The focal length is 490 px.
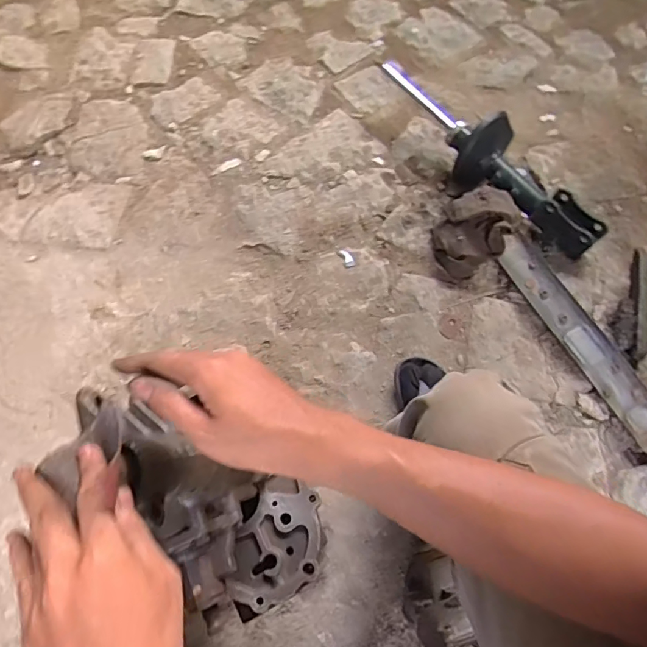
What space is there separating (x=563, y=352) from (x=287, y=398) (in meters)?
0.743

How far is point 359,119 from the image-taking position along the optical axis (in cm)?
114.7

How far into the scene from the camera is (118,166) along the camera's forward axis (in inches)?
44.41

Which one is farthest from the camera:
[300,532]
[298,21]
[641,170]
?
[298,21]

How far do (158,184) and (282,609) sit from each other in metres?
0.894

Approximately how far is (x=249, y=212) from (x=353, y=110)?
0.367 metres

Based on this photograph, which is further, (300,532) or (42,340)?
(42,340)

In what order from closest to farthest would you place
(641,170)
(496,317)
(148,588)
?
(148,588), (496,317), (641,170)

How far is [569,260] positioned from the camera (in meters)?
0.961

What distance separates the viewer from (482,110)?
46.13 inches

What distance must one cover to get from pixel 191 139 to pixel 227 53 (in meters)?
0.290

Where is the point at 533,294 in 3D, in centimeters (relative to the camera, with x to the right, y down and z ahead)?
(40.6, -5.6, 93.8)

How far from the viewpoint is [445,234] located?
0.941 m

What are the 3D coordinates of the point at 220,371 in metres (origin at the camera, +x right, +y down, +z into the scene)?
(-0.066, 0.031, 0.313)

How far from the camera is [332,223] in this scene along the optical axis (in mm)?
1044

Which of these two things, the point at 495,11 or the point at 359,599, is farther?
the point at 495,11

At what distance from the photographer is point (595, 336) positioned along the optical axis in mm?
887

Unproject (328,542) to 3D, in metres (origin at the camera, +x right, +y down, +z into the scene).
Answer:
(0.007, 0.351, 0.779)

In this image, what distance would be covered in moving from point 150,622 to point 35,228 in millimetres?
1018

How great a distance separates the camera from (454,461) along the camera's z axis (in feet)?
1.016

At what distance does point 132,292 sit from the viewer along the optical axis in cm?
100.2

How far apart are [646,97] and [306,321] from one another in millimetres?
918

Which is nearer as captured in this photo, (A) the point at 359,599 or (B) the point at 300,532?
(B) the point at 300,532
